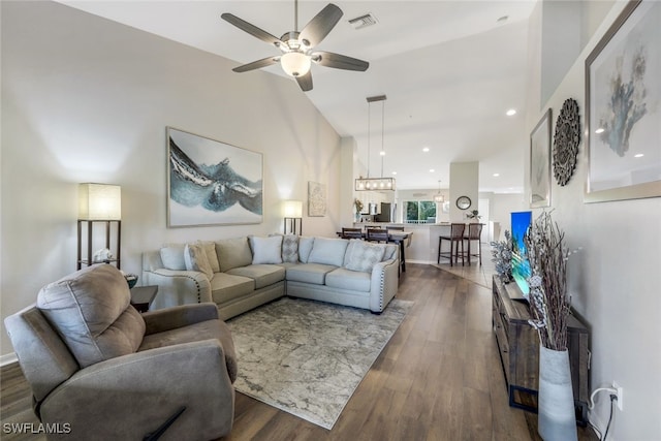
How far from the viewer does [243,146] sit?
4637 mm

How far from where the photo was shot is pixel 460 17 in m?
3.27

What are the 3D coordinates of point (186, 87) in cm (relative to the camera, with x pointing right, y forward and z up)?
(-191, 371, 176)

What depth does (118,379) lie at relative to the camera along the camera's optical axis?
1279 millimetres

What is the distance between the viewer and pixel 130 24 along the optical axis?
3047mm

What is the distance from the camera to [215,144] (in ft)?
13.5

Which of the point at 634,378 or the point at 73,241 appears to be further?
the point at 73,241

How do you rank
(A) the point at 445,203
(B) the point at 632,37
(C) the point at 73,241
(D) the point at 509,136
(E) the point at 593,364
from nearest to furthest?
(B) the point at 632,37
(E) the point at 593,364
(C) the point at 73,241
(D) the point at 509,136
(A) the point at 445,203

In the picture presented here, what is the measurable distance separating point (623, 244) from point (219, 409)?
7.26 feet

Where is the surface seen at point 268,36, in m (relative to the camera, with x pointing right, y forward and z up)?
(-0.52, 2.34, 1.54)

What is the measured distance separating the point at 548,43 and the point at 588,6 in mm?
330

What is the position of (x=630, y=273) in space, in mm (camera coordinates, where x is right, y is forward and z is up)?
(1424, 1327, -250)

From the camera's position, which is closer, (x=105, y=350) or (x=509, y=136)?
(x=105, y=350)

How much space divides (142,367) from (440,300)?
3.79 metres

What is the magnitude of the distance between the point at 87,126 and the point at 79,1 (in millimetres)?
1130

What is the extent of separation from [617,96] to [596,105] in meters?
0.22

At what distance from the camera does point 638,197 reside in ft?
4.09

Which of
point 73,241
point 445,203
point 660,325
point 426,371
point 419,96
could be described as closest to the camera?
point 660,325

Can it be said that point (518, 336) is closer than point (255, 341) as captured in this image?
Yes

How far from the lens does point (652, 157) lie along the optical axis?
1172 millimetres

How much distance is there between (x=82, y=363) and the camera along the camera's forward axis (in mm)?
1310

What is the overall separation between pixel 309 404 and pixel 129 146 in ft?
10.5

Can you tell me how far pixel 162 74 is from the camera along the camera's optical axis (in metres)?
3.42
